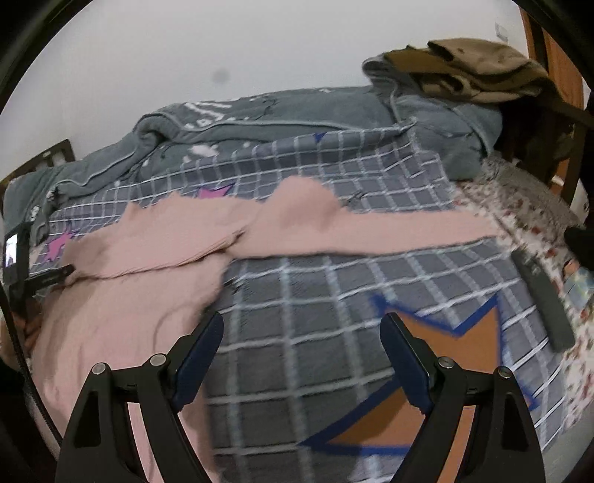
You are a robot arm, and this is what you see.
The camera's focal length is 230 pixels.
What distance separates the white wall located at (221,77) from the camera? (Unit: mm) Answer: ~625 mm
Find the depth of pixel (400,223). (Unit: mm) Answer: ~275 mm
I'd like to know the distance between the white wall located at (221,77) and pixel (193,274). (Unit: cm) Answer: ~81.1 cm
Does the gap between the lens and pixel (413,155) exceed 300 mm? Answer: yes
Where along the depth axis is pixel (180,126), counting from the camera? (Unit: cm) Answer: ~44.2 cm
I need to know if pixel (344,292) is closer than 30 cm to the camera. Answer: yes
